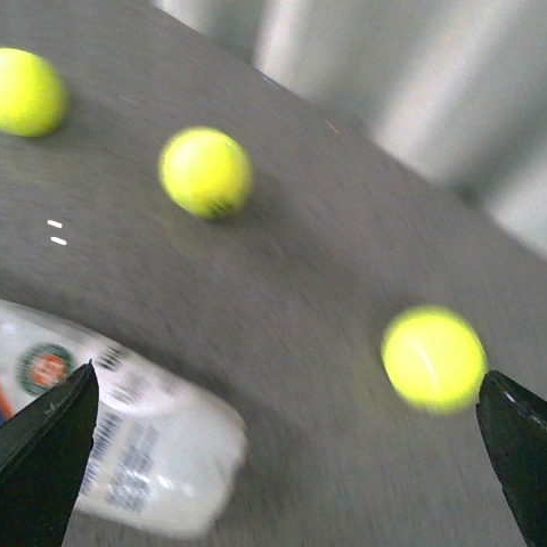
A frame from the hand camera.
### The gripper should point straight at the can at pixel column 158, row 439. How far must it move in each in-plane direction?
5.2 centimeters to the left / 11.7 centimeters down

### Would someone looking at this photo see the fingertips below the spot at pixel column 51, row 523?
no

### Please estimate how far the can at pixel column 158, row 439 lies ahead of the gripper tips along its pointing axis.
8.4 centimeters

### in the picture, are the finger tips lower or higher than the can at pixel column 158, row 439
higher

